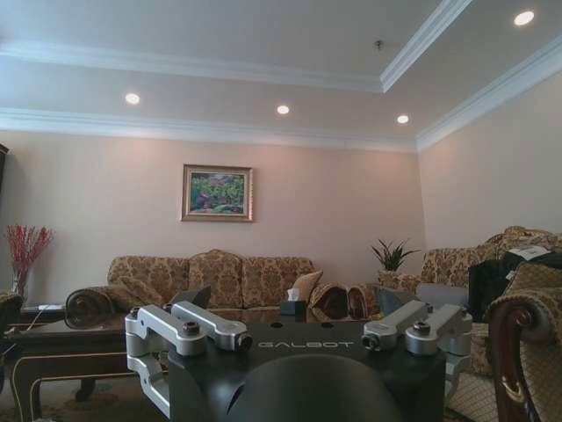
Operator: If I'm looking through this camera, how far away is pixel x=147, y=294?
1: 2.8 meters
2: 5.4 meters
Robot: 1
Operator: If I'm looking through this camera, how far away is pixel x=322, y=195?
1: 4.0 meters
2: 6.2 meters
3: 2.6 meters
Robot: 1
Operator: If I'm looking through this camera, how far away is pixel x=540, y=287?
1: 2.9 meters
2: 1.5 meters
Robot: 2
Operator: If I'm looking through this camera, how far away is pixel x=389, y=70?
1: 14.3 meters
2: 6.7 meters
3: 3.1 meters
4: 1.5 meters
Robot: 3
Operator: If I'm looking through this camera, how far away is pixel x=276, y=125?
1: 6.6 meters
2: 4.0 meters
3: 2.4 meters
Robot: 2
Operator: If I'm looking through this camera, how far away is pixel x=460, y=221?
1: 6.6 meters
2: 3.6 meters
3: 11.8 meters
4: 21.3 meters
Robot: 2
